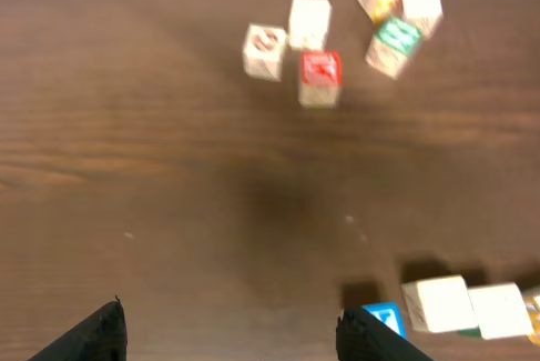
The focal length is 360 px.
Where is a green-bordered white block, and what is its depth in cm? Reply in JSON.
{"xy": [396, 42], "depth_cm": 29.0}
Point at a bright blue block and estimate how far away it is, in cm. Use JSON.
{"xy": [386, 307], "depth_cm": 22.6}
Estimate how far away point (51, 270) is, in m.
0.29
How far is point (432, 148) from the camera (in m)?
0.29
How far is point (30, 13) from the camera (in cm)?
37.8
